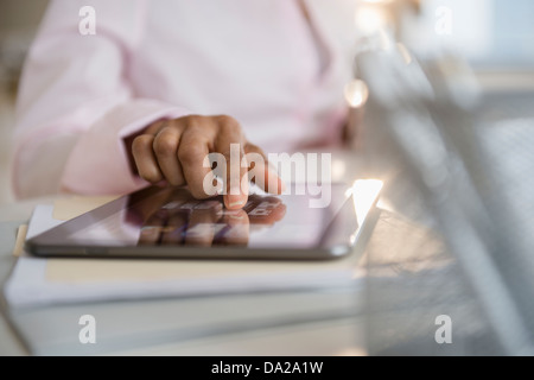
Longest side of the tablet computer — how long? Answer in a sentence.
Lengthwise, the tablet computer comes in at around 8.9 inches.

What's the camera depth reading for the tablet computer? Answer in a sentence.
The camera's distance to the tablet computer comes out to 21.9 inches.

